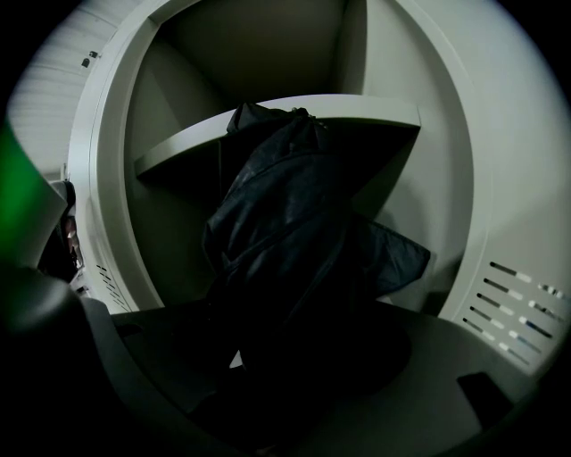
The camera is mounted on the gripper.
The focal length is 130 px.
Prompt: Quick one: depth of the spot at (368, 115)? Reply in plain English.
Response: It's about 3.1 inches away.

Prompt: Checking: how far is the spot at (341, 110) from my camera right now? Reply in plain English.
Response: The depth is 3.1 inches.

Prompt: In three-dimensional space, how far apart are the spot at (368, 115) and the spot at (341, 110)? Reply in plain English.
Response: That's roughly 0.9 inches.

